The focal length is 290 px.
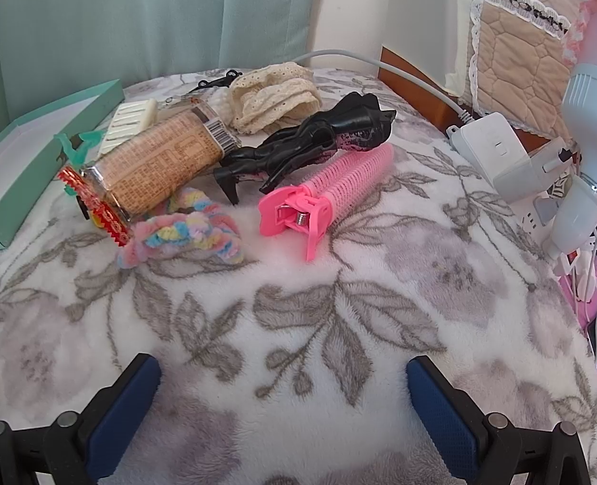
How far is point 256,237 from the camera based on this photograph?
0.147 meters

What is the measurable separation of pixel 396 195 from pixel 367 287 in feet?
0.253

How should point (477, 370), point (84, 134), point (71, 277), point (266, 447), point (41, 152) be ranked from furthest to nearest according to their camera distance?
point (41, 152), point (84, 134), point (71, 277), point (477, 370), point (266, 447)

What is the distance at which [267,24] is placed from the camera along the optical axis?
1.081 feet

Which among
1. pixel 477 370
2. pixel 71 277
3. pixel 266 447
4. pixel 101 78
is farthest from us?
pixel 101 78

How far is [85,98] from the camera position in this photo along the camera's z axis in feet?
1.019

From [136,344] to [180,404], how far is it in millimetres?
33

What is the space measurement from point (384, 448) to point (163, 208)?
15.1cm

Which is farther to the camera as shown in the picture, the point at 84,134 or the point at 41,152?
the point at 41,152

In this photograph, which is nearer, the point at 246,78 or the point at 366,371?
the point at 366,371

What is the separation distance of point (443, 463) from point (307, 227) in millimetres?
121

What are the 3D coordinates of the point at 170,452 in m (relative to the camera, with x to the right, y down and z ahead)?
(-0.044, 0.073, 0.076)

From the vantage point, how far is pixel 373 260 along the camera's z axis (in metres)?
0.141

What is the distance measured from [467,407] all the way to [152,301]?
130mm

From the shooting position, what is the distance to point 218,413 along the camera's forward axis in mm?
88

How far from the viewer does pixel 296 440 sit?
0.084m

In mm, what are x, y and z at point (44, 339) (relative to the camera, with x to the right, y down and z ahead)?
(-124, 44, 98)

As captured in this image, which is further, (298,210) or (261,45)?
(261,45)

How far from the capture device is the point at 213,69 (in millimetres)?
367

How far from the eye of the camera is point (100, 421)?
0.054 m

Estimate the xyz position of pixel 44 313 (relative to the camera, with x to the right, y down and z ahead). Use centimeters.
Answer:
(-13.3, 3.3, 10.7)

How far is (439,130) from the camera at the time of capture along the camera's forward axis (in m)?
0.281

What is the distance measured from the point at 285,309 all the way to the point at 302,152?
0.269 feet
